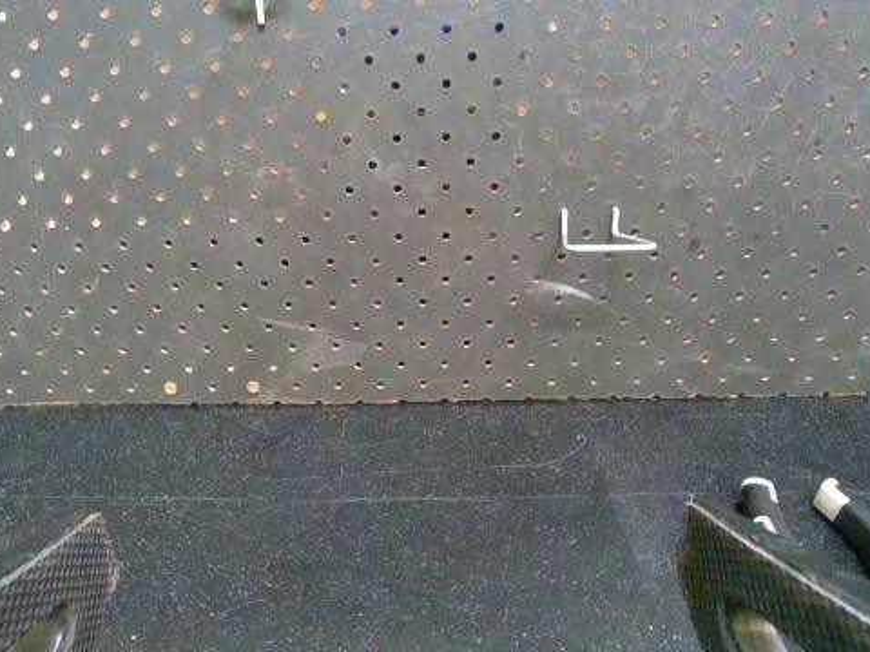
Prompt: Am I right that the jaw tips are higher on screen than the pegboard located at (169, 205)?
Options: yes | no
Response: no

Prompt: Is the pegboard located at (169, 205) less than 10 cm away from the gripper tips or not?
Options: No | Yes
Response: No

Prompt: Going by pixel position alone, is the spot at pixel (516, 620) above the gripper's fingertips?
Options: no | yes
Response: no

